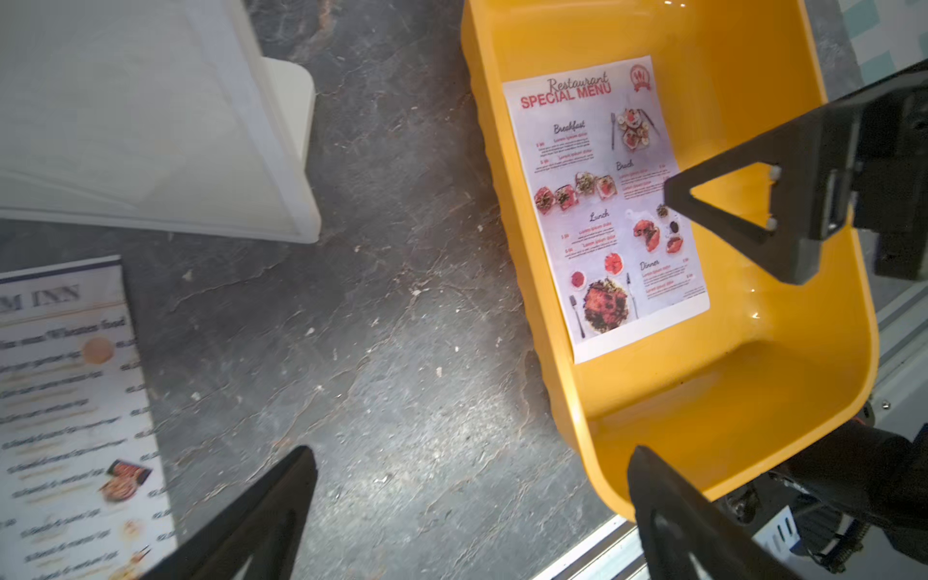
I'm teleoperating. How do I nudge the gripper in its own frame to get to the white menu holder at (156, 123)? Left 0.111 m, then up 0.083 m, then forward 0.064 m
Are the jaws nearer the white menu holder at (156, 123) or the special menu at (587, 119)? The white menu holder
